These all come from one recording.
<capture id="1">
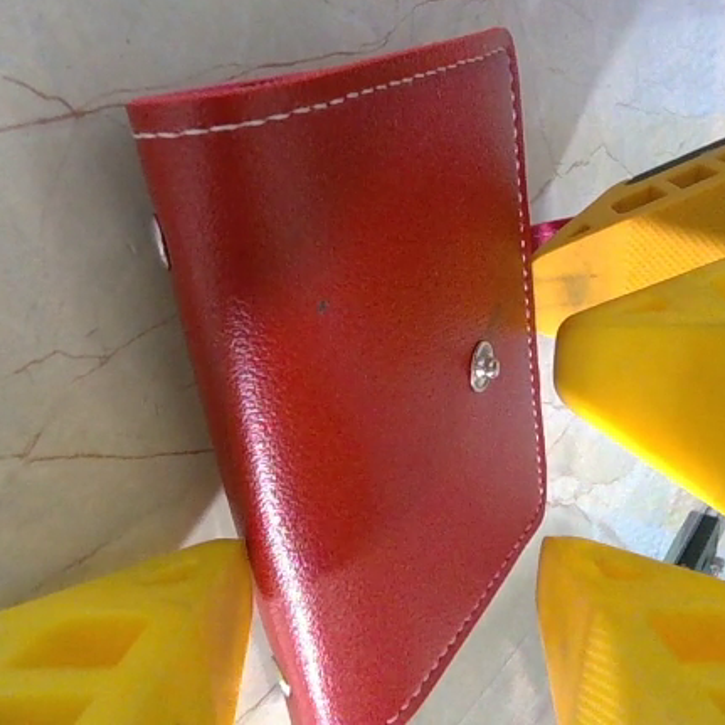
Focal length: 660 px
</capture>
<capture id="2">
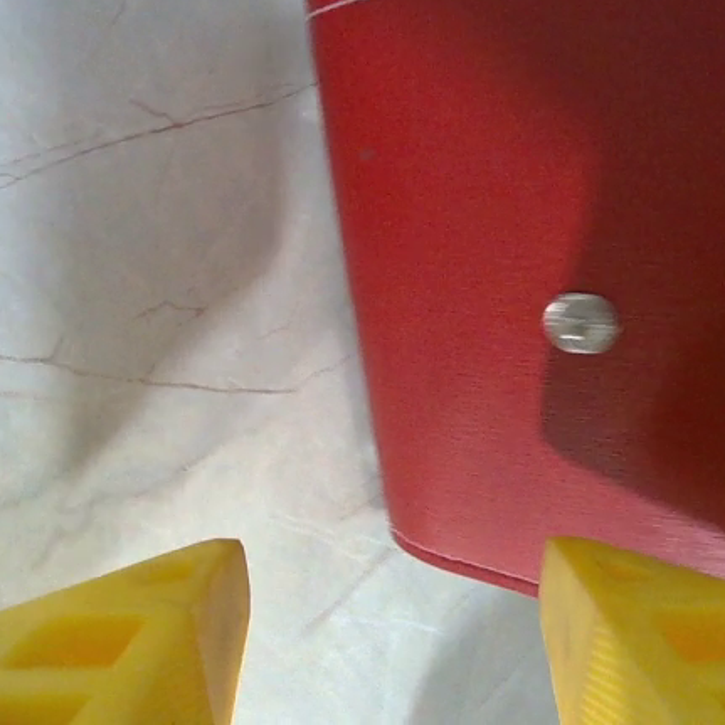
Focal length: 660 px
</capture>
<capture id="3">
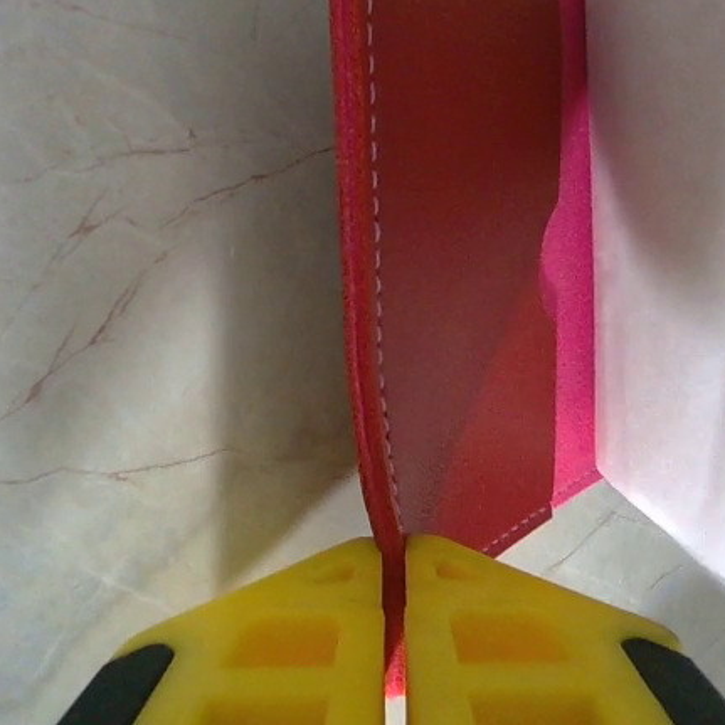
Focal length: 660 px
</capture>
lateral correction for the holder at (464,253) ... right
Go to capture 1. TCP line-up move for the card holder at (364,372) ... left: 0.4 centimetres, up: 2.6 centimetres
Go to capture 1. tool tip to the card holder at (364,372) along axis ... 1.1 centimetres
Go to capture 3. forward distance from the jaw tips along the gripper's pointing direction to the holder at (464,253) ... 3.1 centimetres
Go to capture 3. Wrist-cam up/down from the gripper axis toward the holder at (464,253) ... up
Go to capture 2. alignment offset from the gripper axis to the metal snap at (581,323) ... right: 2.4 centimetres, up: 3.5 centimetres
